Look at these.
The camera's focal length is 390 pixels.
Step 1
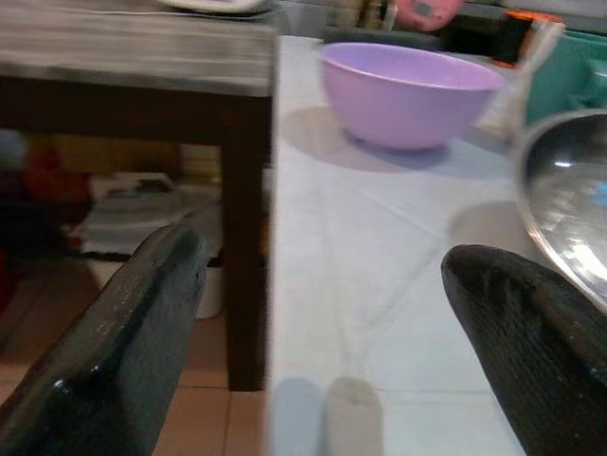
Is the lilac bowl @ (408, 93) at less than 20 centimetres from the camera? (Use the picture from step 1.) no
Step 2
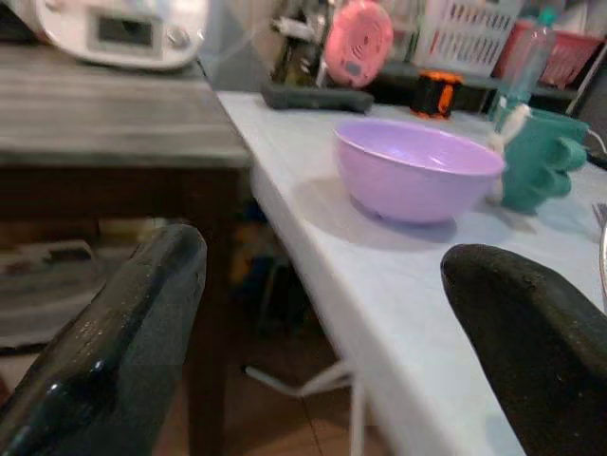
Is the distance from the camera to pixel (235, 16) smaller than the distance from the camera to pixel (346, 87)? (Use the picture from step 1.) no
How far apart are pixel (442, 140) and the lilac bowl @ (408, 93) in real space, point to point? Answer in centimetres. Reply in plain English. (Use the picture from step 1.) A straight line from pixel (442, 140) to the lilac bowl @ (408, 93) would be 4.7 centimetres long.
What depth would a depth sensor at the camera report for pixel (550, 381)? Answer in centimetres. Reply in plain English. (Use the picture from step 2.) The camera sees pixel (550, 381) at a depth of 6.5 centimetres.
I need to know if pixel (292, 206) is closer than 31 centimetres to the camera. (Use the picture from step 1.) yes
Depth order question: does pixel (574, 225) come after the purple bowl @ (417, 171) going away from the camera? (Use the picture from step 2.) yes
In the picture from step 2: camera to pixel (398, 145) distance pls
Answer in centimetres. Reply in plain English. The camera depth at pixel (398, 145) is 36.9 centimetres.
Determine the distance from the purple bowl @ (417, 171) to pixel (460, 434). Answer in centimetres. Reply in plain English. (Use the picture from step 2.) Measured point to point, the purple bowl @ (417, 171) and pixel (460, 434) are 15.7 centimetres apart.
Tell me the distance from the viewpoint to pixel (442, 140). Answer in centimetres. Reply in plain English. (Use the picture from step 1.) Looking through the camera, pixel (442, 140) is about 27.3 centimetres away.
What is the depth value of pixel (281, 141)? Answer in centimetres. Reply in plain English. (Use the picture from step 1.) The z-distance from the camera to pixel (281, 141) is 30.3 centimetres.
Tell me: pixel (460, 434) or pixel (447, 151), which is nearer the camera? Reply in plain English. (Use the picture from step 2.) Comparing pixel (460, 434) and pixel (447, 151), the smaller distance from the camera belongs to pixel (460, 434).
